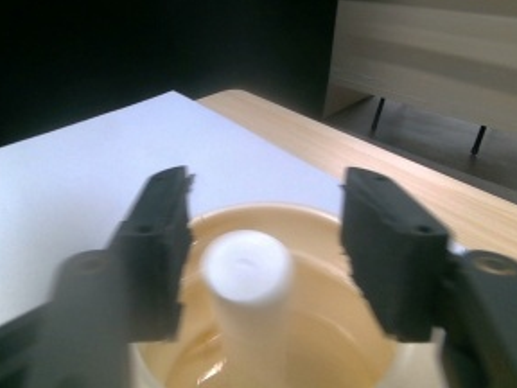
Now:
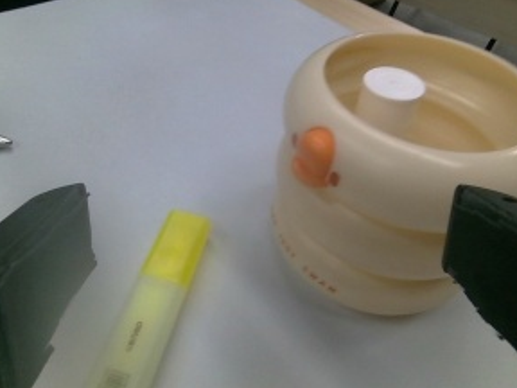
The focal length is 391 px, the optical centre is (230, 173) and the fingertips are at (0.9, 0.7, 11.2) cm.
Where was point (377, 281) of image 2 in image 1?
out of view
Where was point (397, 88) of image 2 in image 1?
[244, 275]
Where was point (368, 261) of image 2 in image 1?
out of view
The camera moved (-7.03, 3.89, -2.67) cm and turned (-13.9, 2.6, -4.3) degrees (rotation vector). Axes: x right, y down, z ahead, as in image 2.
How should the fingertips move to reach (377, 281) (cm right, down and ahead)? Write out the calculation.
Same point in image 1: out of view, so can't triangulate
Estimated depth ≈ 16.3 cm
Right of the camera = (x - centre x) * depth / focal length = (377 - 230) * 16.3 / 391 = 6.1 cm
Down from the camera = (y - centre y) * depth / focal length = (281 - 173) * 16.3 / 391 = 4.5 cm
From the fingertips = (right, down, depth) - fingertips = (6.1, 4.5, 16.3) - (0.9, 0.7, 11.2) = (5.2, 3.8, 5.1) cm
Would closing now pinch that exact spot? no
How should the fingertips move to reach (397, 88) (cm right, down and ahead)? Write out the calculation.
Same point in image 1: (244, 275)
Lens distortion: small
With the camera's turn undone = (244, 275) rotated by (13.9, -2.6, 4.3) degrees = (222, 178)
Parallax in x = 222 - 397 = -175 px
Pixels from centre = 222 - 230 = -8 px
Depth = (focal length * move right - pixels from centre * move ahead) / parallax = (391 * (-7.03) - (-8) * (-2.67)) / (-175) = (-2748.73 - 21.36) / (-175) = -2770.09 / (-175) = 15.8 cm
Right of the camera = (x - centre x) * depth / focal length = (397 - 230) * 15.8 / 391 = 6.7 cm
Down from the camera = (y - centre y) * depth / focal length = (88 - 173) * 15.8 / 391 = -3.4 cm
From the fingertips = (right, down, depth) - fingertips = (6.7, -3.4, 15.8) - (0.9, 0.7, 11.2) = (5.8, -4.1, 4.6) cm
Would closing now pinch that exact spot? no
